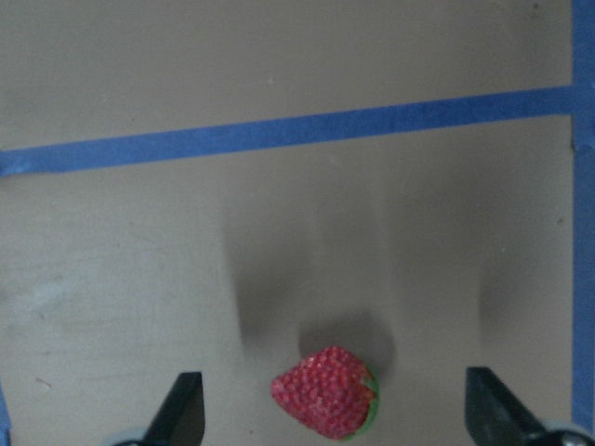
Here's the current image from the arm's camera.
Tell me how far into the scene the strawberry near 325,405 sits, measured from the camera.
Approximately 14.9 cm.
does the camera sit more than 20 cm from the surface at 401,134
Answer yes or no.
No.
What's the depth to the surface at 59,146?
The surface at 59,146 sits about 15.3 cm away.
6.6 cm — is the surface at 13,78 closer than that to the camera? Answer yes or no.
No.
